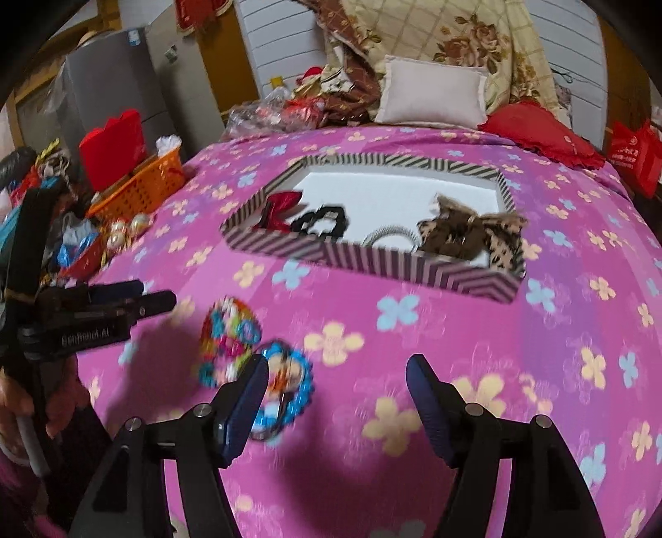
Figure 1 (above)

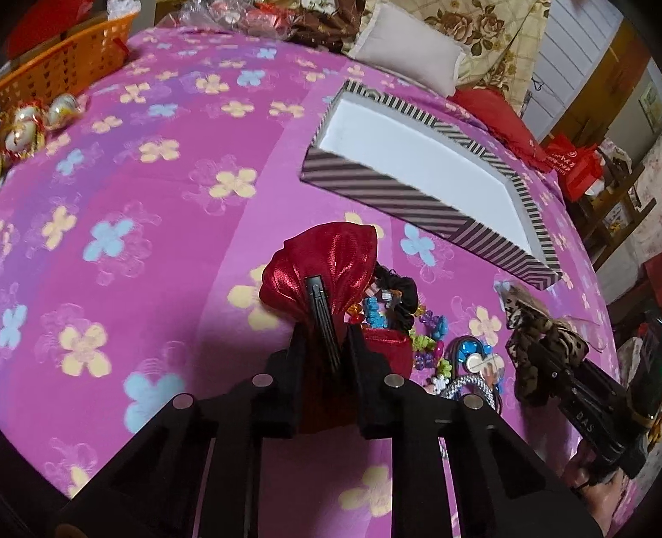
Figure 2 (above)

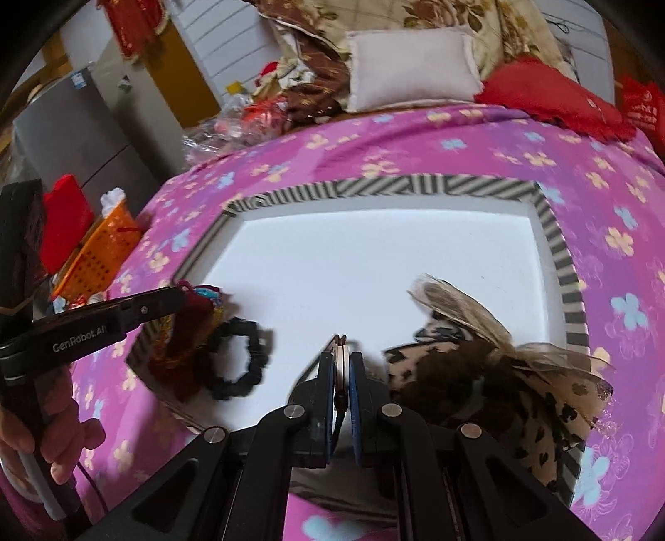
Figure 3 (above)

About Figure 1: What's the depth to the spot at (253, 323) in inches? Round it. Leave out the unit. 8
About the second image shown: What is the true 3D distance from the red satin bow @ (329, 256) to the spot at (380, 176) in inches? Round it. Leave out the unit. 4
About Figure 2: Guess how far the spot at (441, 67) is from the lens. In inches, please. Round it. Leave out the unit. 27
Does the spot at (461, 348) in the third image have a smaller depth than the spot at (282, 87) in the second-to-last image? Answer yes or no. yes
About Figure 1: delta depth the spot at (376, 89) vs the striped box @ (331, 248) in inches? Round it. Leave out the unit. 20
